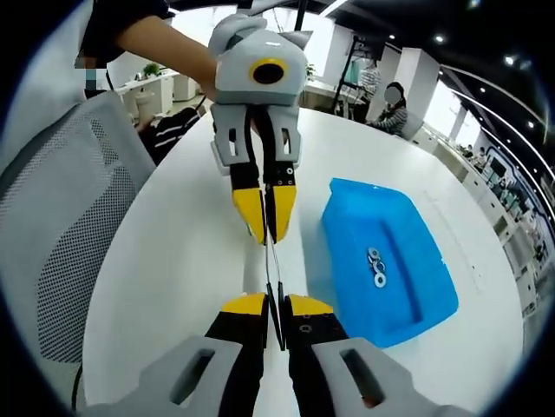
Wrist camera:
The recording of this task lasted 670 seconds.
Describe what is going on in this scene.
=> Two grippers with yellow and black fingers face each other above a white table, with thin dark-tipped pieces between them. A blue bin holding a few small metal parts sits to the right, and a grey mesh chair is on the left. Behind the table is an office with people and desks.
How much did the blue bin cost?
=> I can't tell the blue bin's price from the photo.
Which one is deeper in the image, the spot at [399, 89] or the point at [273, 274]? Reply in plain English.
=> The spot at [399, 89] is deeper.
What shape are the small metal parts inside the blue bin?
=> Round, like rings.
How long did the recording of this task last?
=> The recording lasted 670 seconds.
